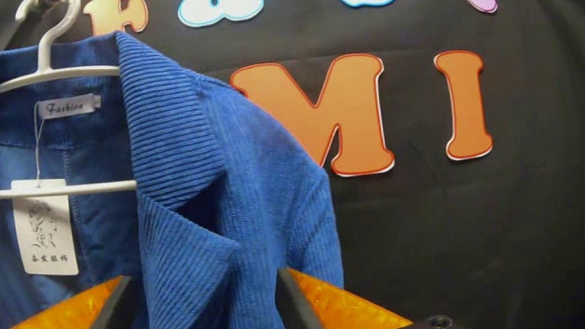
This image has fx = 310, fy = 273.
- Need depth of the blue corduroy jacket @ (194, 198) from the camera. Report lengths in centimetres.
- About 17.4 centimetres
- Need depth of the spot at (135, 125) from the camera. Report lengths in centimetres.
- About 16.3 centimetres
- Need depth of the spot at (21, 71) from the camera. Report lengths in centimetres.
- About 14.8 centimetres
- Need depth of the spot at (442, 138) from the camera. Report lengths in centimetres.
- About 72.9 centimetres
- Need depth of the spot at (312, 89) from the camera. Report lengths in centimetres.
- About 69.8 centimetres
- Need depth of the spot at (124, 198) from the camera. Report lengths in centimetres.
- About 20.1 centimetres
